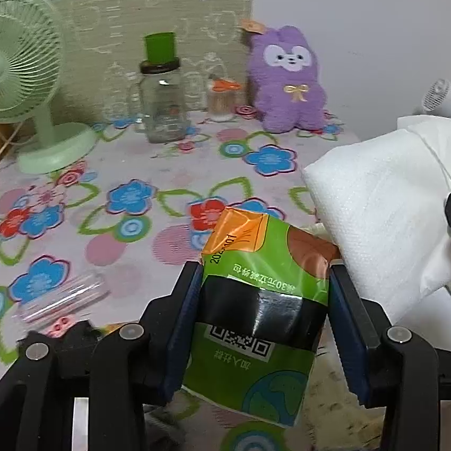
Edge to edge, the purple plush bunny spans 0.12 m.
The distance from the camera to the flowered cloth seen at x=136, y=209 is 0.41 m.
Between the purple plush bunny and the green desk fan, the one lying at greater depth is the purple plush bunny.
